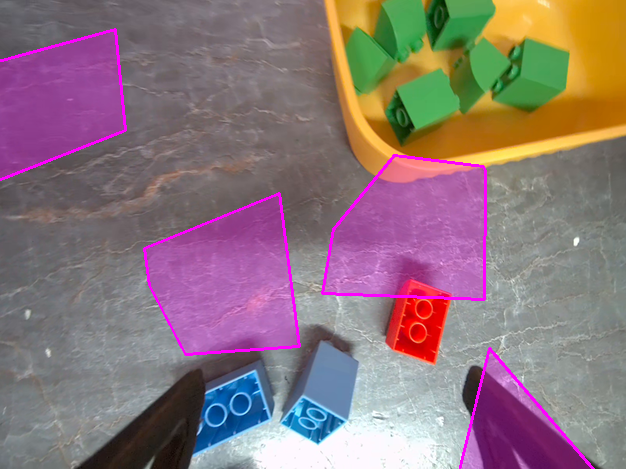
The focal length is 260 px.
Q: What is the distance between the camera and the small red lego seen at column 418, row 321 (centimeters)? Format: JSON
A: {"result_cm": 18.4}
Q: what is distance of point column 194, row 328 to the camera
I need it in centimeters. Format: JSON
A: {"result_cm": 20.2}
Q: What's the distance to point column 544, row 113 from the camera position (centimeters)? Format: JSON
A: {"result_cm": 21.7}
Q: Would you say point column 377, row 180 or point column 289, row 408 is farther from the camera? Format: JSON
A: {"result": "point column 377, row 180"}
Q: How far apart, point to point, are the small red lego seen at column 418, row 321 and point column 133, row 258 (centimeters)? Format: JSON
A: {"result_cm": 21.2}
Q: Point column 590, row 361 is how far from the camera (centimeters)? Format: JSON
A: {"result_cm": 20.0}
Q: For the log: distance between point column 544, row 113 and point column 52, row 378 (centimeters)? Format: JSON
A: {"result_cm": 43.1}
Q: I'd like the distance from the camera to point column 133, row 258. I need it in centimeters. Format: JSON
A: {"result_cm": 20.7}
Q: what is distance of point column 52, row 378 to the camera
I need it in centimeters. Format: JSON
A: {"result_cm": 19.8}
